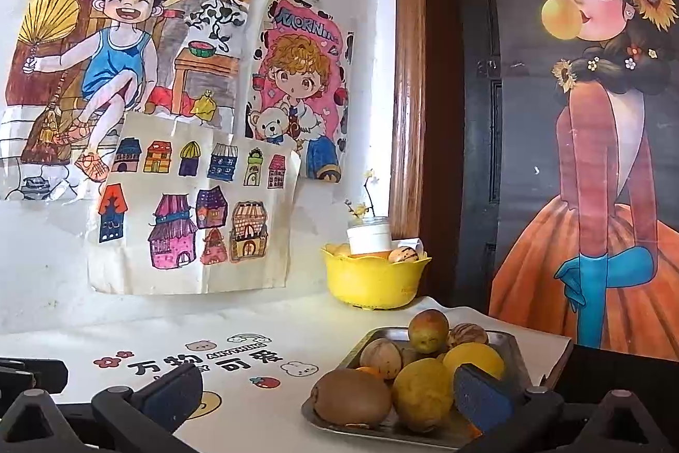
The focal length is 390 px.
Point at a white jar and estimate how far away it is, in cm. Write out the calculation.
Pixel: (368, 235)
Opposite edges: (348, 237), (390, 233)
Size in pixels = sqrt((390 - 348)**2 + (237 - 233)**2) = 42 px
Actual size ~ 7.7 cm
Depth = focal length * actual size / size in pixels = 390 * 7.7 / 42 = 71.5 cm
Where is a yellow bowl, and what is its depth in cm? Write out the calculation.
Pixel: (362, 282)
Opposite edges: (327, 273), (418, 285)
Size in pixels = sqrt((418 - 327)**2 + (285 - 273)**2) = 92 px
Actual size ~ 16.5 cm
Depth = focal length * actual size / size in pixels = 390 * 16.5 / 92 = 69.9 cm
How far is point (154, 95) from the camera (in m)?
0.481
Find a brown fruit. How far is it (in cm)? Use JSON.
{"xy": [428, 328], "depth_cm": 45.9}
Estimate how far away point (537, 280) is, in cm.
82.9
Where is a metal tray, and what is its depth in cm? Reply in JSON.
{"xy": [457, 432], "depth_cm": 28.4}
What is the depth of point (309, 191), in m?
0.738
